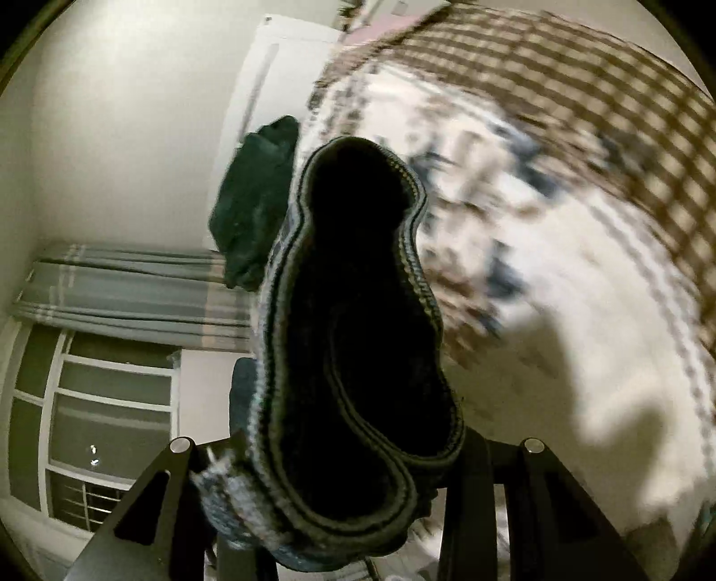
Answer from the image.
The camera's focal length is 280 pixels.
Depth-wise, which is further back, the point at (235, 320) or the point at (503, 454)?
point at (235, 320)
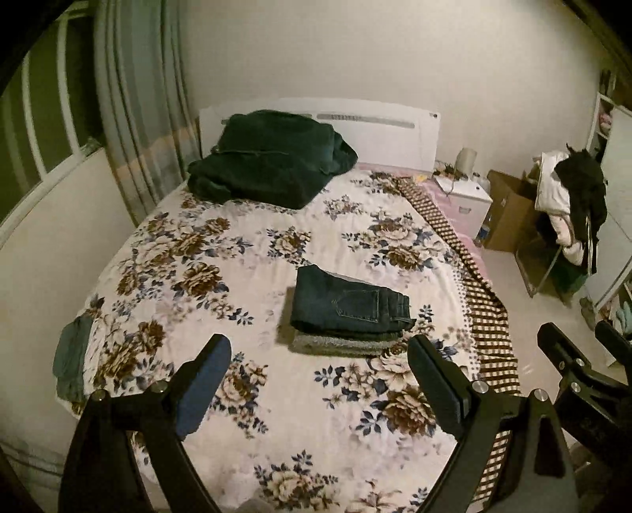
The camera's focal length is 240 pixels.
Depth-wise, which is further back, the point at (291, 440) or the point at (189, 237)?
point at (189, 237)
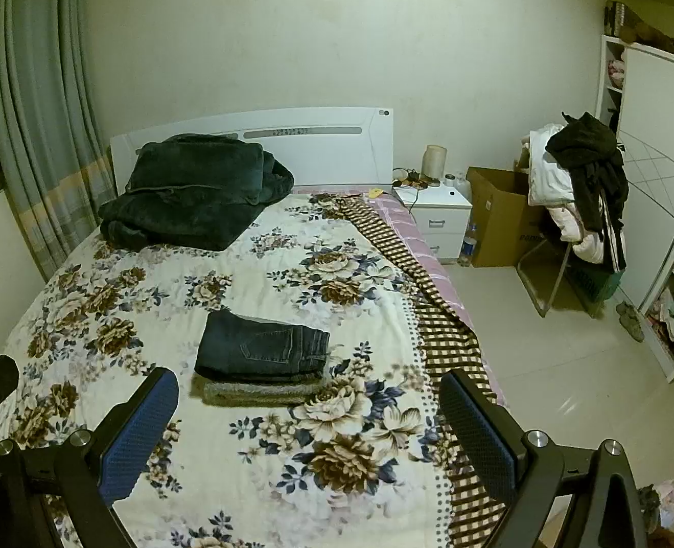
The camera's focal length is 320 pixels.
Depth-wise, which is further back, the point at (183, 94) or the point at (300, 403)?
point at (183, 94)
